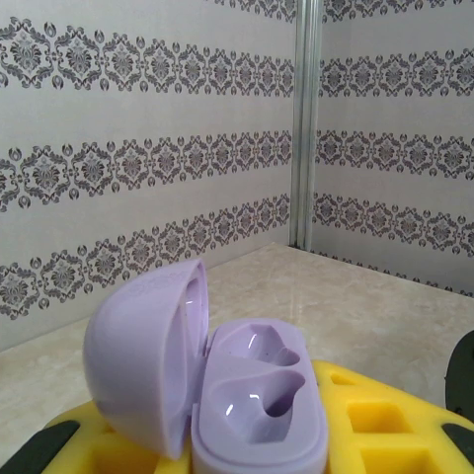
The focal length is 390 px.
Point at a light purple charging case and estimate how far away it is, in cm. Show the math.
Location: (248, 396)
Edges: (85, 366), (311, 366)
Size in pixels = 311 − 85 = 226 px
True size ≈ 3.9 cm
Depth = focal length × true size / size in pixels = 390 × 3.9 / 226 = 6.7 cm
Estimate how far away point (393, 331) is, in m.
0.515
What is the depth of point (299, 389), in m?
0.067
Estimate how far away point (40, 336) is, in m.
0.496
